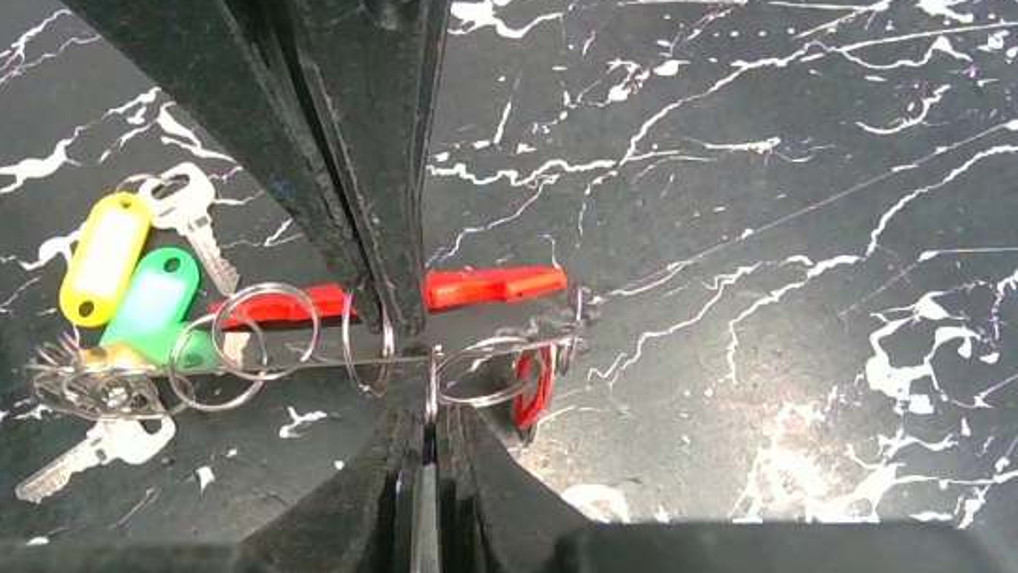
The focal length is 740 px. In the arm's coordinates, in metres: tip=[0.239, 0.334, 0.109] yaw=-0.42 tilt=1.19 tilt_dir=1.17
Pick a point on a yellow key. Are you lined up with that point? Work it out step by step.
Yellow key: at (102, 263)
Going straight down, the gripper lands at: (424, 465)
Error right in the image ≈ -0.109 m
Error up in the image ≈ 0.067 m
Image right, in the arm's axes = (cos(yaw), sin(yaw)) = (cos(-0.42), sin(-0.42)) = (0.913, -0.408)
Image up, in the arm's axes = (-sin(yaw), cos(yaw)) = (0.408, 0.913)
Move = error right · image right + error up · image up = -0.109 · (0.913, -0.408) + 0.067 · (0.408, 0.913) = (-0.072, 0.106) m
Target = tip + move = (0.239, 0.334) + (-0.072, 0.106) = (0.167, 0.440) m
Distance to move = √((-0.072)² + 0.106²) = 0.128 m
Lined up (within 0.02 m)? 0.128 ≥ 0.02, so no
